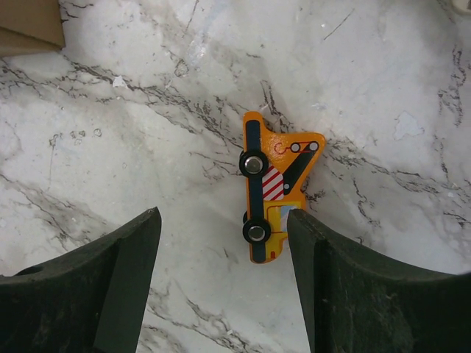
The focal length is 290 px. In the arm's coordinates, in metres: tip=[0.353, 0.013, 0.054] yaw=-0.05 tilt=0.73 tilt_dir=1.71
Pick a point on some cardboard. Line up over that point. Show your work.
Cardboard: at (30, 22)
Spot straight below the gripper: (235, 195)
Offset right in the image ≈ -0.112 m
Offset up in the image ≈ 0.103 m
Image right, in the arm's axes = (cos(yaw), sin(yaw)) = (cos(-0.05), sin(-0.05)) = (0.999, -0.050)
Image up, in the arm's axes = (-sin(yaw), cos(yaw)) = (0.050, 0.999)
Move = offset right × image right + offset up × image up = -0.112 × (0.999, -0.050) + 0.103 × (0.050, 0.999) = (-0.107, 0.108) m
Goal = tip + move = (0.353, 0.013) + (-0.107, 0.108) = (0.246, 0.121) m
Distance to move = √((-0.107)² + 0.108²) = 0.152 m
Lined up already (within 0.02 m)? 0.152 ≥ 0.02, so no
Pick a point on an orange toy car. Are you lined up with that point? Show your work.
Orange toy car: at (277, 161)
Spot straight below the gripper: (235, 195)
Offset right in the image ≈ 0.027 m
Offset up in the image ≈ 0.024 m
Image right, in the arm's axes = (cos(yaw), sin(yaw)) = (cos(-0.05), sin(-0.05)) = (0.999, -0.050)
Image up, in the arm's axes = (-sin(yaw), cos(yaw)) = (0.050, 0.999)
Move = offset right × image right + offset up × image up = 0.027 × (0.999, -0.050) + 0.024 × (0.050, 0.999) = (0.028, 0.023) m
Goal = tip + move = (0.353, 0.013) + (0.028, 0.023) = (0.381, 0.036) m
Distance to move = √(0.028² + 0.023²) = 0.036 m
Lined up (within 0.02 m)? 0.036 ≥ 0.02, so no
